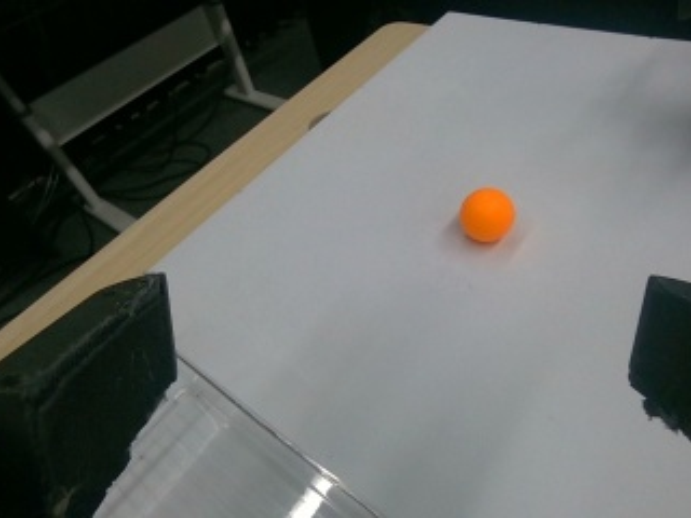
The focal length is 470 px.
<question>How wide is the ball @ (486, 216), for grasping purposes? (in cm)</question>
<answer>4.0 centimeters</answer>
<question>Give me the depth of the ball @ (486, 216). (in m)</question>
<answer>0.339 meters</answer>
